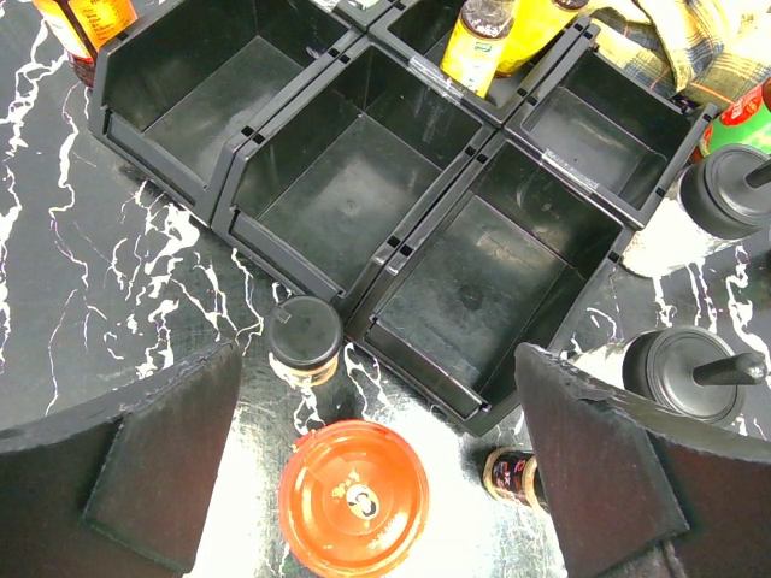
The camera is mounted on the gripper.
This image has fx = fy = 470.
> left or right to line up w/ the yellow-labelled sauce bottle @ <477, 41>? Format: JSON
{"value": "right"}
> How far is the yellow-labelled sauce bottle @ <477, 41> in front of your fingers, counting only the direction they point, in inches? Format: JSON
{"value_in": 10.0}
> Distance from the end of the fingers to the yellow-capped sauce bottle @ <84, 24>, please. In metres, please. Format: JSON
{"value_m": 0.333}
